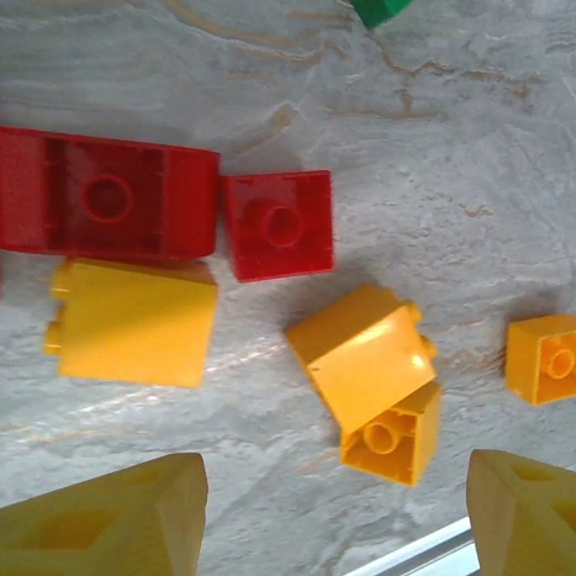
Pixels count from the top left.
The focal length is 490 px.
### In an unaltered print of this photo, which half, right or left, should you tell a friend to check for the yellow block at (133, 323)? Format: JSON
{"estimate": "left"}

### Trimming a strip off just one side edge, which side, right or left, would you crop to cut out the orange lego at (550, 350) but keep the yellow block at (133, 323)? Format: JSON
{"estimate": "right"}

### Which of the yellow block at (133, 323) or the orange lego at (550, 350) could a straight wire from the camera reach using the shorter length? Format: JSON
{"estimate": "the yellow block"}

